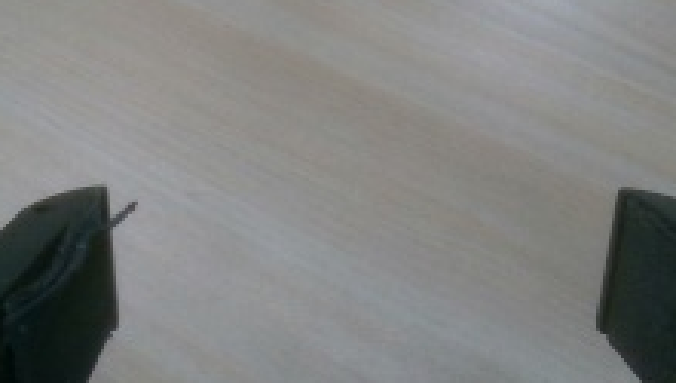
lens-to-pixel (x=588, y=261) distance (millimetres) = 142
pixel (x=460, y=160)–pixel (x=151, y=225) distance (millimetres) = 71
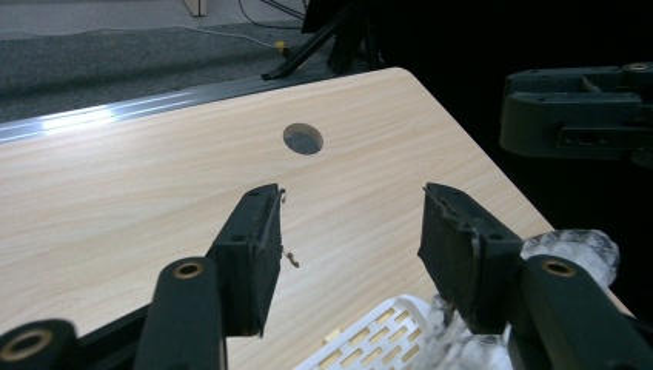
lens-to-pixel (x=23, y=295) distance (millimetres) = 238
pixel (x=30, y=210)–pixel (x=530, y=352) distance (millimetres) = 348
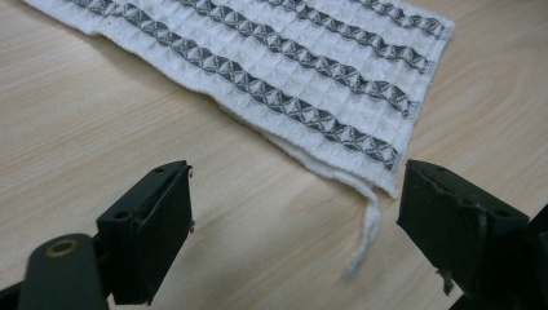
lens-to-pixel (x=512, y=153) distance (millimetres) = 146
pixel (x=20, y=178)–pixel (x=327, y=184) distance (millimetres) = 131
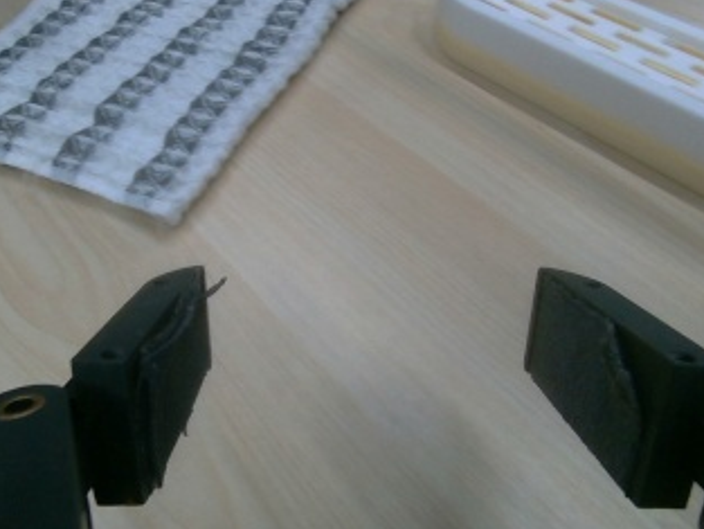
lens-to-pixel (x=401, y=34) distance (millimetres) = 224
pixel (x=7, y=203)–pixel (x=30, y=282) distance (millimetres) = 39
